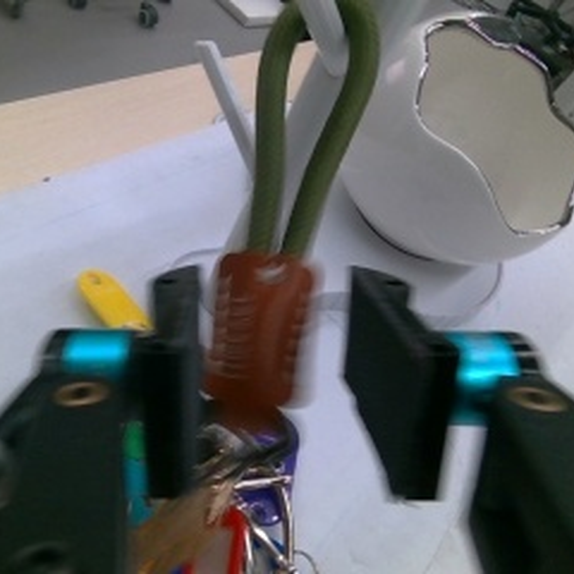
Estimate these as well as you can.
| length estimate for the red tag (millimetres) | 31 |
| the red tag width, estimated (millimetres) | 17 |
